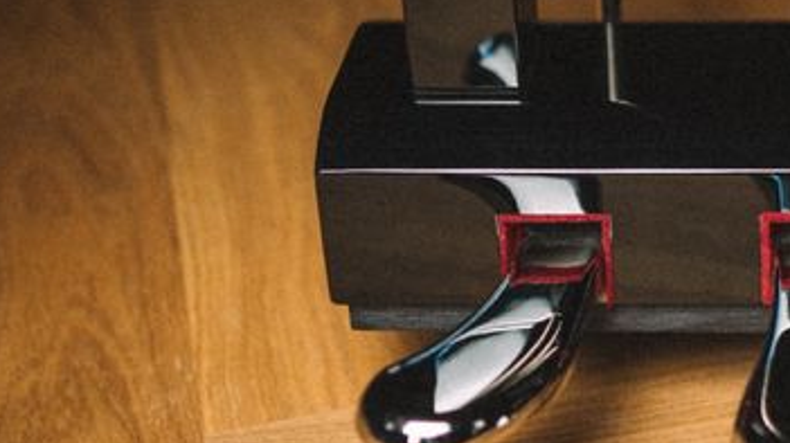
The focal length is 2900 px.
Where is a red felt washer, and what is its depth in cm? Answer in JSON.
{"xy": [557, 275], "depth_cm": 102.6}
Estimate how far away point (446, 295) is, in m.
1.051
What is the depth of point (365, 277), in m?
1.046
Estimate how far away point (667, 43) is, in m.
1.104
